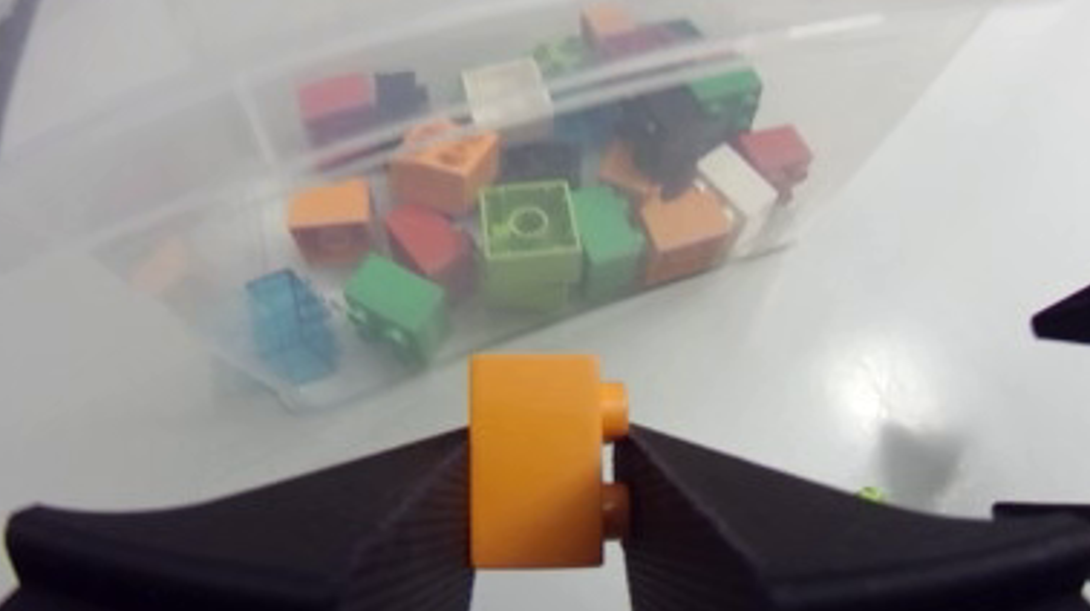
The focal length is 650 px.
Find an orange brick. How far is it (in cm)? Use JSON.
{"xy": [540, 445], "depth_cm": 8.9}
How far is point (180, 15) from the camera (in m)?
0.21
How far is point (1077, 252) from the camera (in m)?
0.28
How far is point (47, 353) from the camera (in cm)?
23.7
